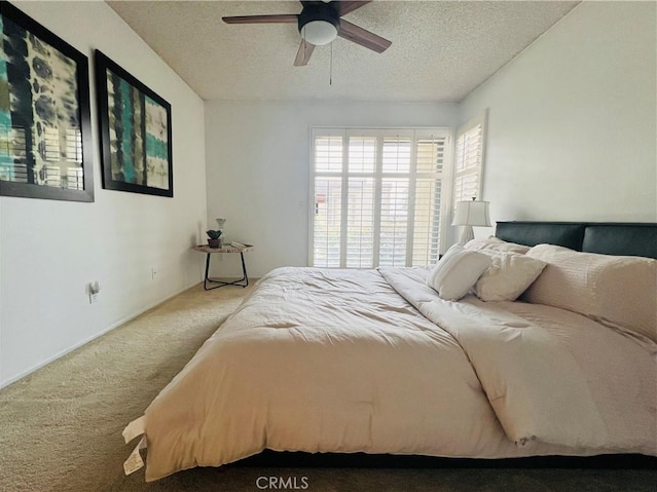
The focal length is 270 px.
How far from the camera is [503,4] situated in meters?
2.07

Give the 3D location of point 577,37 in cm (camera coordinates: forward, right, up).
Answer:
(201, 187, 157)

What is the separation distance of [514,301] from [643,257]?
588mm

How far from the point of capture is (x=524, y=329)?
1059 mm

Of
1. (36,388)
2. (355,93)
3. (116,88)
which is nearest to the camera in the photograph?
(36,388)

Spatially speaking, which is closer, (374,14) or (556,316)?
(556,316)

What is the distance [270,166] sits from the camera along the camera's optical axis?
3.95 metres

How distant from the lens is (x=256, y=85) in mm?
3379

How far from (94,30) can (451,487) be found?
356 centimetres

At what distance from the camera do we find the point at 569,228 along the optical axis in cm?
177

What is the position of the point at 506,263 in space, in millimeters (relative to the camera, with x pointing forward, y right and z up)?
(1514, 1006, -99)

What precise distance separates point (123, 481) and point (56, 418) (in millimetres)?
628

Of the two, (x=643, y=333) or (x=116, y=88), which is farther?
(x=116, y=88)

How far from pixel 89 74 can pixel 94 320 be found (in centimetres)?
188

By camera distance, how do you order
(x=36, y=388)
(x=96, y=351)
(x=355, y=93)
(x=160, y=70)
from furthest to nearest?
(x=355, y=93)
(x=160, y=70)
(x=96, y=351)
(x=36, y=388)

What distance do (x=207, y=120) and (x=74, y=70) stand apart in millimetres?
2104

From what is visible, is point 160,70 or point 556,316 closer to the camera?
point 556,316

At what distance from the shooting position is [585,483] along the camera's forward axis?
39.8 inches

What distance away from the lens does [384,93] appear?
11.7 feet

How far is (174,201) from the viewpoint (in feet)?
10.4

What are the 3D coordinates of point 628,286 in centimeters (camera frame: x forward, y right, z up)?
(112, 125, -17)

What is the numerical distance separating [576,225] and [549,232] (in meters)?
0.19

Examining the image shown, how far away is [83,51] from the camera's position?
196 cm
